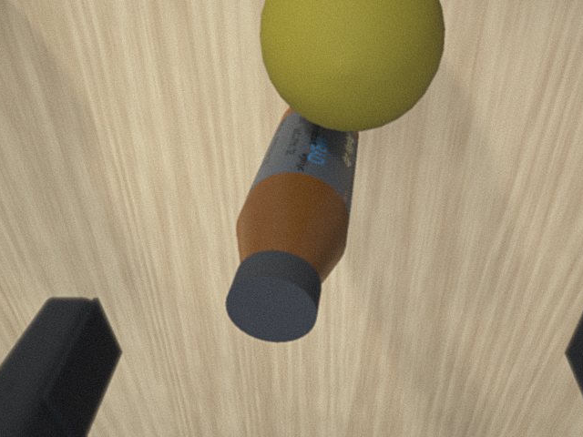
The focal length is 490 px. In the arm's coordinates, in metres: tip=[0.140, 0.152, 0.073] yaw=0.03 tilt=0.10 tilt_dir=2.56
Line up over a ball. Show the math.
Ball: at (352, 57)
Where the gripper would land: (366, 96)
Error right in the image ≈ -0.006 m
Error up in the image ≈ 0.014 m
Image right, in the arm's axes = (cos(yaw), sin(yaw)) = (cos(0.03), sin(0.03)) = (1.000, 0.030)
Image up, in the arm's axes = (-sin(yaw), cos(yaw)) = (-0.030, 1.000)
Move = error right × image right + error up × image up = -0.006 × (1.000, 0.030) + 0.014 × (-0.030, 1.000) = (-0.006, 0.014) m
New position = tip + move = (0.140, 0.152) + (-0.006, 0.014) = (0.134, 0.166) m
Length of the move = √((-0.006)² + 0.014²) = 0.015 m
Lined up to begin with (within 0.02 m)? 0.015 < 0.02, so yes
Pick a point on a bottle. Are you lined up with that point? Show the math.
Bottle: at (292, 229)
Where the gripper would land: (366, 96)
Error right in the image ≈ -0.023 m
Error up in the image ≈ -0.035 m
Image right, in the arm's axes = (cos(yaw), sin(yaw)) = (cos(0.03), sin(0.03)) = (1.000, 0.030)
Image up, in the arm's axes = (-sin(yaw), cos(yaw)) = (-0.030, 1.000)
Move = error right × image right + error up × image up = -0.023 × (1.000, 0.030) + (-0.035) × (-0.030, 1.000) = (-0.022, -0.036) m
New position = tip + move = (0.140, 0.152) + (-0.022, -0.036) = (0.118, 0.116) m
Length of the move = √((-0.022)² + (-0.036)²) = 0.042 m
Lined up (within 0.02 m)? 0.042 ≥ 0.02, so no
